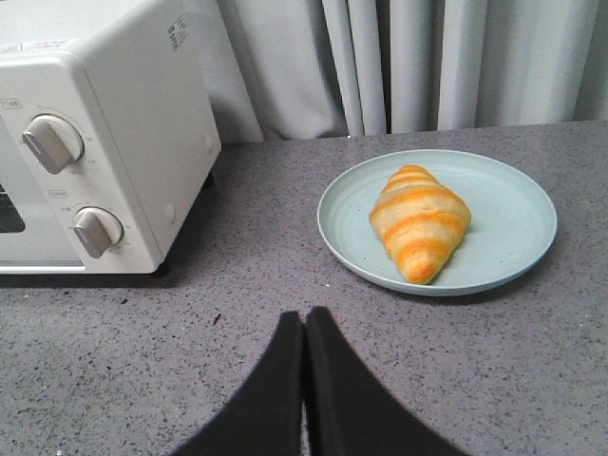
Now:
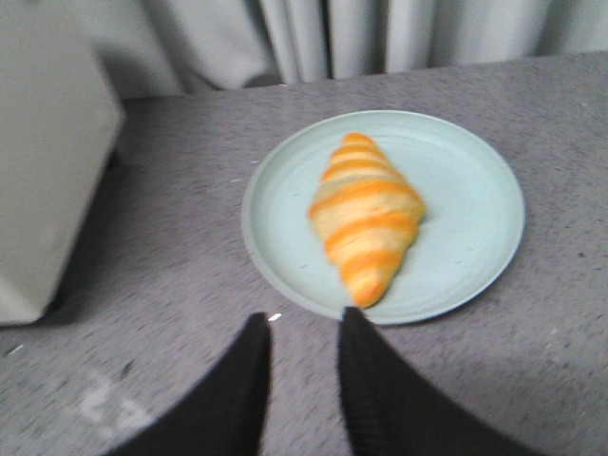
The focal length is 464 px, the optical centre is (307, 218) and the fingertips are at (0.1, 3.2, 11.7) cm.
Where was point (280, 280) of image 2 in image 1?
[346, 260]
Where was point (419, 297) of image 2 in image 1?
[465, 283]
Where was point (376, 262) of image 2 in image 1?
[427, 247]
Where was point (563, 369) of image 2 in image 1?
[596, 342]
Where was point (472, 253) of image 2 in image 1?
[513, 256]
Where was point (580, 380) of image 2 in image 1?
out of view
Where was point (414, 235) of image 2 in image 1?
[461, 238]
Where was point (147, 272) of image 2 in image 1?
[235, 256]
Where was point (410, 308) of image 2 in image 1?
[457, 288]
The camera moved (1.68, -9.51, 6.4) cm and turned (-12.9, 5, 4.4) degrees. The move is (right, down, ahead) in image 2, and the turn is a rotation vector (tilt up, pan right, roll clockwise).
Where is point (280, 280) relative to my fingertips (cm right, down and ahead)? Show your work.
Match in image 1: (346, 260)
Lens distortion: small
Corrected for the turn = (346, 260) rotated by (12.9, -5, -4.4) degrees = (304, 154)
Parallax in y = 154 - 280 = -126 px
Pixels from centre = 154 - 218 = -64 px
Depth = (focal length * move down - pixels from centre * move ahead) / parallax = (464 * (-9.51) - (-64) * 6.4) / (-126) = (-4412.64 - (-409.6)) / (-126) = -4003.04 / (-126) = 31.8 cm
Right of the camera = (x - centre x) * depth / focal length = (280 - 307) * 31.8 / 464 = -1.9 cm
Down from the camera = (y - centre y) * depth / focal length = (280 - 218) * 31.8 / 464 = 4.2 cm
From the fingertips = (right, down, depth) - fingertips = (-1.9, 4.2, 31.8) - (0.1, 3.2, 11.7) = (-2.0, 1.0, 20.1) cm
Between the fingers? no
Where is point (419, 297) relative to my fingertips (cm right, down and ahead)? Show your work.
Match in image 1: (465, 283)
Lens distortion: small
Corrected for the turn = (465, 283) rotated by (12.9, -5, -4.4) degrees = (421, 167)
Parallax in y = 167 - 297 = -130 px
Pixels from centre = 167 - 218 = -51 px
Depth = (focal length * move down - pixels from centre * move ahead) / parallax = (464 * (-9.51) - (-51) * 6.4) / (-130) = (-4412.64 - (-326.4)) / (-130) = -4086.24 / (-130) = 31.4 cm
Right of the camera = (x - centre x) * depth / focal length = (419 - 307) * 31.4 / 464 = 7.6 cm
Down from the camera = (y - centre y) * depth / focal length = (297 - 218) * 31.4 / 464 = 5.3 cm
From the fingertips = (right, down, depth) - fingertips = (7.6, 5.3, 31.4) - (0.1, 3.2, 11.7) = (7.5, 2.1, 19.7) cm
Between the fingers? no
